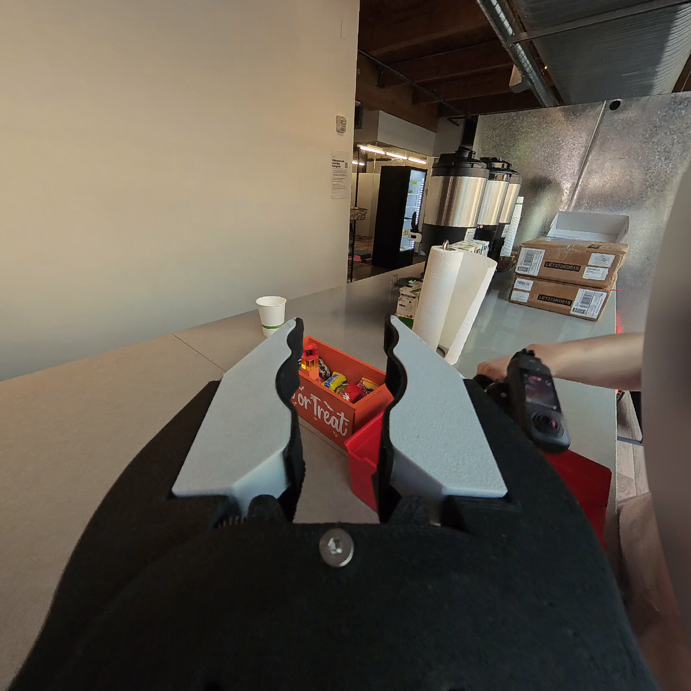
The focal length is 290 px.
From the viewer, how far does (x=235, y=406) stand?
8.4 cm

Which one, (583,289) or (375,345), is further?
(583,289)

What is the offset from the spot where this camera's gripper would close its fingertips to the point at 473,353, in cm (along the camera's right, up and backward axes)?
(38.1, -3.9, -71.2)

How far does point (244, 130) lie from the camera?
216.1 cm

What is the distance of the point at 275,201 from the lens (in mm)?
2554

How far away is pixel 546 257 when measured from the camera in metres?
1.162

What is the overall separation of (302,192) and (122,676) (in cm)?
310.1

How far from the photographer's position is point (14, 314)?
62.32 inches

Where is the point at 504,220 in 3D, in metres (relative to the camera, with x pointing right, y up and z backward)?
(0.838, 0.660, -1.529)

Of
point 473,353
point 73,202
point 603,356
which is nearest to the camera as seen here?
point 603,356

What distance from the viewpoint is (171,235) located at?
80.04 inches

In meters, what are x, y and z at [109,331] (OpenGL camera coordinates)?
(-1.585, 0.093, -1.951)

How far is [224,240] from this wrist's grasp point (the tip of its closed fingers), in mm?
2522

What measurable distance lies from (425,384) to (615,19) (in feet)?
10.497

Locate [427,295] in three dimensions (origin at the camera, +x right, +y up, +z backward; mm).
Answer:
(210, 128, -746)

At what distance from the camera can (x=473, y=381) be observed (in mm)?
93

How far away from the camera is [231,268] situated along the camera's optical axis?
2.458m

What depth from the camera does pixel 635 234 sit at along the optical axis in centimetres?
173.3

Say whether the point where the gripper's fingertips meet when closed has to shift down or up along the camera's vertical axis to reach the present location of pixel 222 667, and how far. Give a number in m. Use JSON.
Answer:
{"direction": "down", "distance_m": 0.057}

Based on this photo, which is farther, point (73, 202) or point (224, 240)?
point (224, 240)

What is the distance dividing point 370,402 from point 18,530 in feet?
1.639

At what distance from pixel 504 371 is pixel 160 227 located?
2.299m

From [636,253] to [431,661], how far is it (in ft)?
8.240

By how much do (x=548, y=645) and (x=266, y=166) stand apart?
2.874 m

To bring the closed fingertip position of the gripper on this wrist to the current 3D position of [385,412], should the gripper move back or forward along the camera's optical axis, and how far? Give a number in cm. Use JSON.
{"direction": "back", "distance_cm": 7.0}

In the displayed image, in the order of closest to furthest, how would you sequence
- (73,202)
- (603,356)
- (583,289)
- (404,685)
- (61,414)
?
(404,685) → (603,356) → (61,414) → (583,289) → (73,202)

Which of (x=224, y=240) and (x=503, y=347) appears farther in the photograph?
(x=224, y=240)
